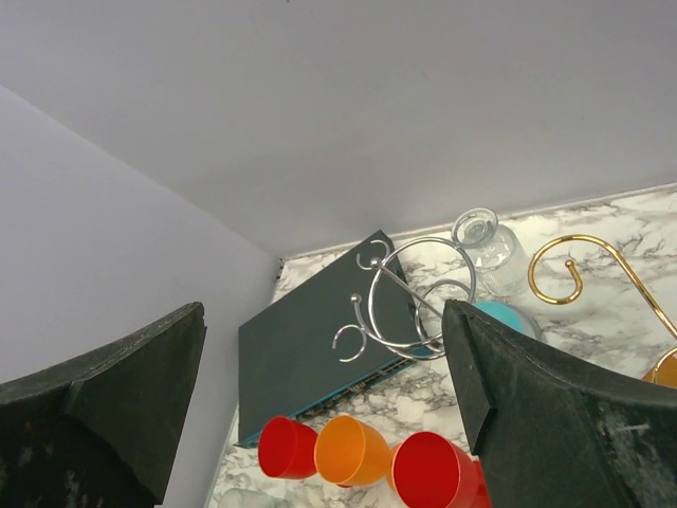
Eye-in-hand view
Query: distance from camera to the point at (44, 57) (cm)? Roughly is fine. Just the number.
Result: 66
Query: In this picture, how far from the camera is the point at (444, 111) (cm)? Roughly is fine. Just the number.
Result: 60
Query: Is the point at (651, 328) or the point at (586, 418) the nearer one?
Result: point at (586, 418)
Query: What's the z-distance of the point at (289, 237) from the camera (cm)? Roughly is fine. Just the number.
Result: 105
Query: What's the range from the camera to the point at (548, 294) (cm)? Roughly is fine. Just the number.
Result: 63
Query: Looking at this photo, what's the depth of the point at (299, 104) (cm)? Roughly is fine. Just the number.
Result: 64
